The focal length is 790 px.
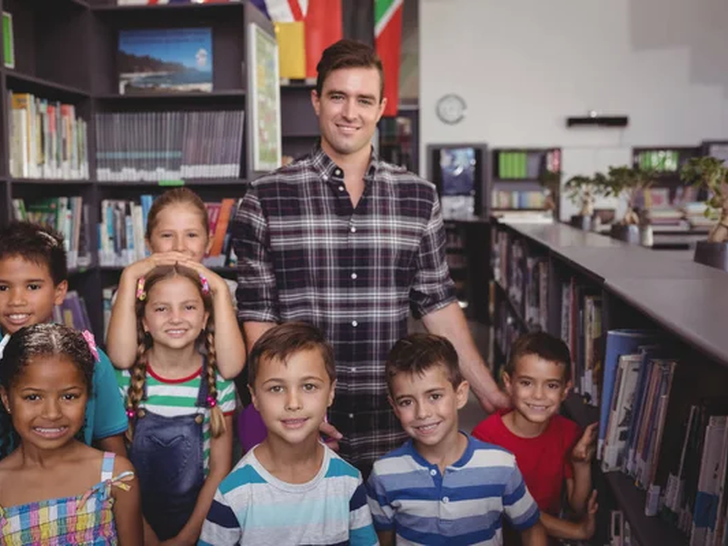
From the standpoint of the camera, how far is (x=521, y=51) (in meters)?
9.91

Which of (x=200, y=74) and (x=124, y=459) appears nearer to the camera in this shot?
(x=124, y=459)

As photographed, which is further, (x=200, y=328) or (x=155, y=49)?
(x=155, y=49)

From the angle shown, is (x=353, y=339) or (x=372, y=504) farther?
(x=353, y=339)

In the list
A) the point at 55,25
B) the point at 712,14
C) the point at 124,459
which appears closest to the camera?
the point at 124,459

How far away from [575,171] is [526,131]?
0.79 metres

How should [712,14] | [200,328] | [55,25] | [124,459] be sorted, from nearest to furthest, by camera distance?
1. [124,459]
2. [200,328]
3. [55,25]
4. [712,14]

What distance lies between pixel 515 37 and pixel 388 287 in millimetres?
8494

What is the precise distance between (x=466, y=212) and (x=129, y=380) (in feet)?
27.7

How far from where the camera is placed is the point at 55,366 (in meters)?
1.58

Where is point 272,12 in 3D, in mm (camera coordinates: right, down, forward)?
(-741, -2105, 6373)

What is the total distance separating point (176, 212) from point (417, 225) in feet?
2.42

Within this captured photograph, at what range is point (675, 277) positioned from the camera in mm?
1856

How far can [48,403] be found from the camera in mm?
1567

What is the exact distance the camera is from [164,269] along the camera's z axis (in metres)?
2.01

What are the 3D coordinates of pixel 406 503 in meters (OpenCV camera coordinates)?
(0.09, 0.49, 1.67)

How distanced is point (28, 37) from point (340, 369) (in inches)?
114

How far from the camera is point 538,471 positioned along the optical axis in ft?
6.62

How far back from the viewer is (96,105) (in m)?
4.14

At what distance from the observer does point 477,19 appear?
32.5 feet

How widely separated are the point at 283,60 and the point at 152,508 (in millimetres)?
4240

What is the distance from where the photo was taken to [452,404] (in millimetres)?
1728

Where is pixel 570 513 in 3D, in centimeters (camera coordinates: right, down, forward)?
(53, 62, 205)
